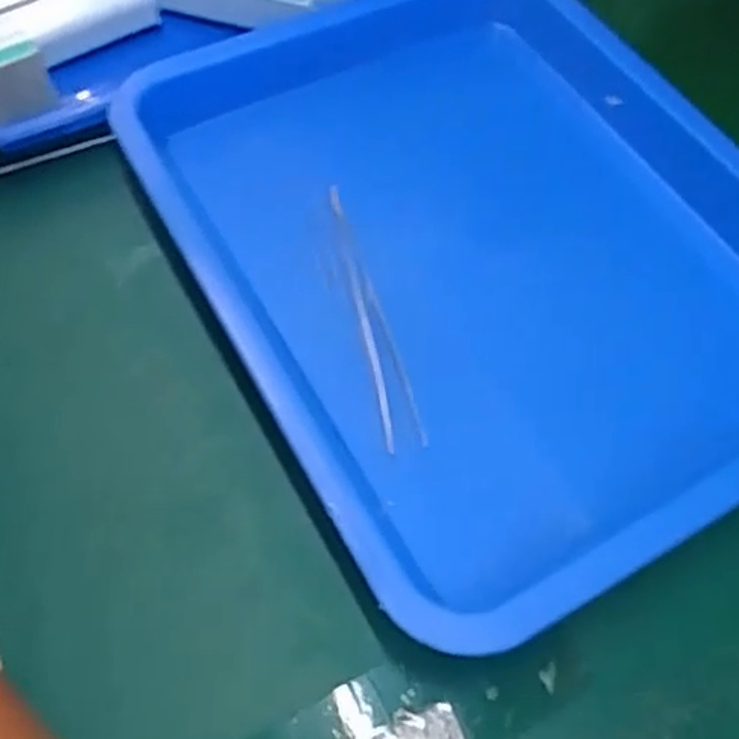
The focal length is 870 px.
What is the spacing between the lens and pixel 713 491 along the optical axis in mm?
325

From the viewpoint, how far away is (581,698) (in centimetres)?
32.0

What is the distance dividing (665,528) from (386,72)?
0.295 m

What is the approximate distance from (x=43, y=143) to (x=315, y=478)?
0.795 ft

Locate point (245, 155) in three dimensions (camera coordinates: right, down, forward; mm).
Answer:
(-69, -119, 480)

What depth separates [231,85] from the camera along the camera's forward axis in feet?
1.516

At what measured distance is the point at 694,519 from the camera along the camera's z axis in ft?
1.053

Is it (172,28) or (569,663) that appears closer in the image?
(569,663)

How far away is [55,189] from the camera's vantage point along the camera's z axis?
1.476ft

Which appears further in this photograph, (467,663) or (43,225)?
(43,225)

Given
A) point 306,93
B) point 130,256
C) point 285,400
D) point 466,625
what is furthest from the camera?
point 306,93

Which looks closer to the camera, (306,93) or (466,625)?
(466,625)

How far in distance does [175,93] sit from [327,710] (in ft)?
1.007

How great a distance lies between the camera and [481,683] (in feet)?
1.057

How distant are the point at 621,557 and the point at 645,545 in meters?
0.011

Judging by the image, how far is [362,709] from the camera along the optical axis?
32.0 cm

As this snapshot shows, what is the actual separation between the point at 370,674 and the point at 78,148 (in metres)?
0.298

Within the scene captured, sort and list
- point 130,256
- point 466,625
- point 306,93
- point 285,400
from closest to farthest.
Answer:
point 466,625
point 285,400
point 130,256
point 306,93

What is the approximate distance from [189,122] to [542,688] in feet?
1.066

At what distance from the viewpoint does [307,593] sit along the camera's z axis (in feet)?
1.131

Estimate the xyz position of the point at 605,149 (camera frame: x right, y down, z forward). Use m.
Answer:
(0.132, -0.123, 0.472)

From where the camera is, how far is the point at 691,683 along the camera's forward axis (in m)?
0.324

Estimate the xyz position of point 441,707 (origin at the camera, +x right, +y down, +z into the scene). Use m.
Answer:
(0.026, 0.120, 0.316)
